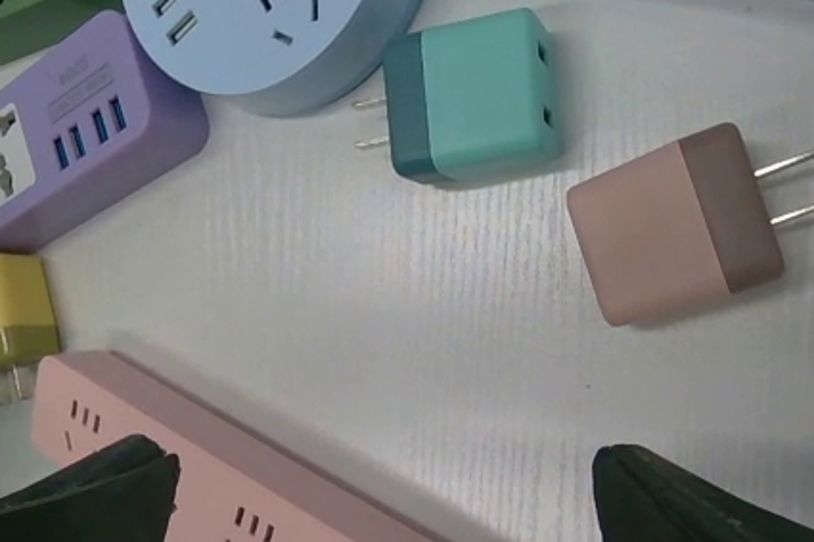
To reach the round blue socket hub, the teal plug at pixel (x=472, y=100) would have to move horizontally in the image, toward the left.
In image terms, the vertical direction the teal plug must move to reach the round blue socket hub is up.
